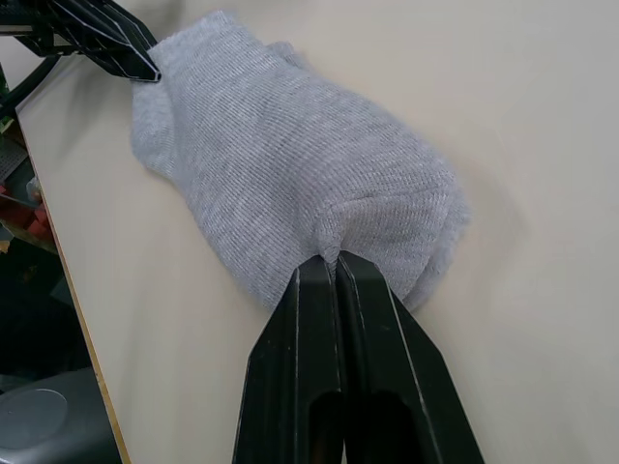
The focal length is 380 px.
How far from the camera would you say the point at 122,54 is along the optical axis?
0.198m

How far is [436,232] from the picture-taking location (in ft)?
0.334

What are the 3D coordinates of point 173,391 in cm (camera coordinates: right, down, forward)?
(-5.3, 6.4, 14.6)

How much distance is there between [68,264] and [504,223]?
216 millimetres

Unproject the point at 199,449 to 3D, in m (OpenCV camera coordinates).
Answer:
(-0.039, 0.078, 0.131)

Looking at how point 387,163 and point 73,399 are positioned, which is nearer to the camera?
point 387,163

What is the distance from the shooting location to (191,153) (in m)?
0.148

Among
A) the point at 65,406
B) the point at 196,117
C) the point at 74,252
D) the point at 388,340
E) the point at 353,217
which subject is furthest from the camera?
the point at 65,406

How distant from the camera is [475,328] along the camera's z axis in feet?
0.355

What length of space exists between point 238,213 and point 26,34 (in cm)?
19.6

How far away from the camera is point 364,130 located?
0.111m

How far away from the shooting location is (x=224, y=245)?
4.79 inches

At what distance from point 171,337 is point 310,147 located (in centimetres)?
10.2

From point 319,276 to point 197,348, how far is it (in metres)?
0.092

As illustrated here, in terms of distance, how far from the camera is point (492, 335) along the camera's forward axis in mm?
107

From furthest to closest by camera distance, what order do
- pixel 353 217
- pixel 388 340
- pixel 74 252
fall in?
1. pixel 74 252
2. pixel 353 217
3. pixel 388 340

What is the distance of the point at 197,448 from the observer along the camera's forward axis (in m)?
0.132

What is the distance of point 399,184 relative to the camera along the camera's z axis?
99 mm

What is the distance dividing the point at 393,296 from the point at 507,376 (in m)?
0.056

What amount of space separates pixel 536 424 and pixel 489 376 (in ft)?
0.049

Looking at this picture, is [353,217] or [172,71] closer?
[353,217]

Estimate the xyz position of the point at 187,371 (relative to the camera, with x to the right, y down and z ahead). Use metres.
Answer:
(-0.048, 0.056, 0.147)
